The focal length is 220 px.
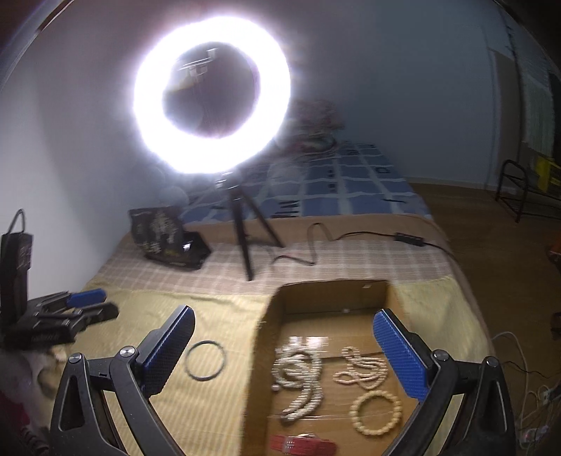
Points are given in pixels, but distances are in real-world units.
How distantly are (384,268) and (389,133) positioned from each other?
4.497ft

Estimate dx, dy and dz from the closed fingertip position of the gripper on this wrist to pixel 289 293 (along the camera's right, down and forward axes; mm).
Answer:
(9, 33, 169)

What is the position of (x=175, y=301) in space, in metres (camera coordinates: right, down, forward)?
(-0.212, 0.115, 0.383)

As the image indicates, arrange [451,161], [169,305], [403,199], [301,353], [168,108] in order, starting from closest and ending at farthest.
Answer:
[301,353], [168,108], [169,305], [403,199], [451,161]

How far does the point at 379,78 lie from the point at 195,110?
142.9cm

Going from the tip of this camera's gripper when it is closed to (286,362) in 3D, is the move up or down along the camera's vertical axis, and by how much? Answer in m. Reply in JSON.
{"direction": "down", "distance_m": 0.111}

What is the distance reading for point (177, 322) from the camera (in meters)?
0.090

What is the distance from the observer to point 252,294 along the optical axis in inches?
14.76

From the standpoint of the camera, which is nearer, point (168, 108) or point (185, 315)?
point (185, 315)

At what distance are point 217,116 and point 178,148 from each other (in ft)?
0.306

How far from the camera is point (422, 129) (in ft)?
3.879

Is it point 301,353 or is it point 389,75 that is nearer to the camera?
point 301,353

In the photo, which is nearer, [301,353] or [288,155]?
[301,353]

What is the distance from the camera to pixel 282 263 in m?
0.436

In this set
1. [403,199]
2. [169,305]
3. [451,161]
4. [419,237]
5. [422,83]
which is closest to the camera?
[169,305]

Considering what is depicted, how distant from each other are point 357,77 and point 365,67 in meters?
0.105

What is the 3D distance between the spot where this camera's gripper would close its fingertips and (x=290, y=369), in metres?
0.161

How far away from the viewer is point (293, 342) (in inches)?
11.05

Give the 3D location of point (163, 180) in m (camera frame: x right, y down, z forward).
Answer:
(-0.534, -0.285, 0.841)

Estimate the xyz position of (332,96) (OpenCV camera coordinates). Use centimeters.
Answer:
(34.2, -100.7, 119.7)

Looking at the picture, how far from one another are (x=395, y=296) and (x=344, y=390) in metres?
0.136

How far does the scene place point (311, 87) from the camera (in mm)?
1180

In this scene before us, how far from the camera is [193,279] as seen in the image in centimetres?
43.3

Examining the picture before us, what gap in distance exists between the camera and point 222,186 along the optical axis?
1.232 ft

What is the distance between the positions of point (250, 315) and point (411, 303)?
0.859ft

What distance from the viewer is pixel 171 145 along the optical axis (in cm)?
31.9

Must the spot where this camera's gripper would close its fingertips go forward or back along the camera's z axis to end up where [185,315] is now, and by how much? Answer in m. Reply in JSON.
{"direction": "back", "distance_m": 0.031}
